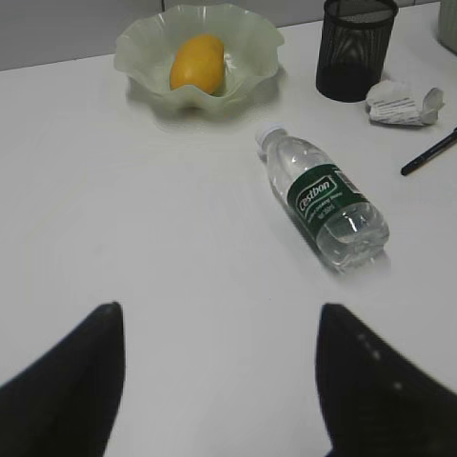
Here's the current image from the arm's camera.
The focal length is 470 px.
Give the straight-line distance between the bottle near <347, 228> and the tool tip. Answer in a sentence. The gap from the gripper tips to the bottle near <347, 228> is around 30cm.
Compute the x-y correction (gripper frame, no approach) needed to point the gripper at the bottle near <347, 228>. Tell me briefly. Shift 11cm to the right and 8cm down.
